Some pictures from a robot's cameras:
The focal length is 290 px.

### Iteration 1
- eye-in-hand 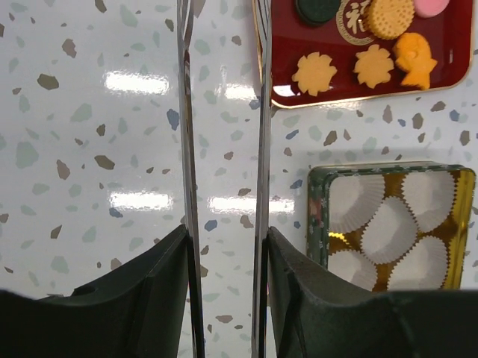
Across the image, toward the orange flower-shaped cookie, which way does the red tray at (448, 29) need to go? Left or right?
Left.

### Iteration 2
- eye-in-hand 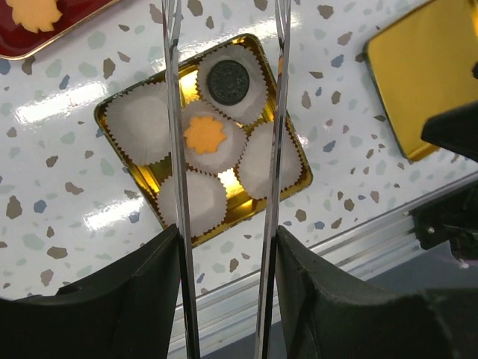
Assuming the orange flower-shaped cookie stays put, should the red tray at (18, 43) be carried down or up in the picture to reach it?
Down.
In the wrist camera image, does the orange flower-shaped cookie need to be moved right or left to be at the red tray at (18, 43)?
Left.
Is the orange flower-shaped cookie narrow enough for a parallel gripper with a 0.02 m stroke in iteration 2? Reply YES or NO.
NO.
